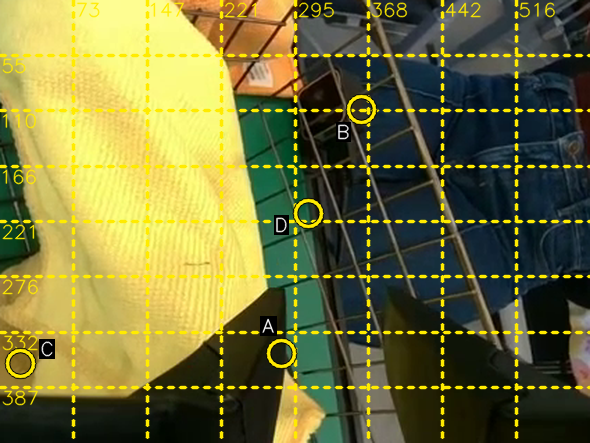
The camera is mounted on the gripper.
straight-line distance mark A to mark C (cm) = 13.4
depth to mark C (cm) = 16.9
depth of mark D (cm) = 34.3
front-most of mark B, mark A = mark A
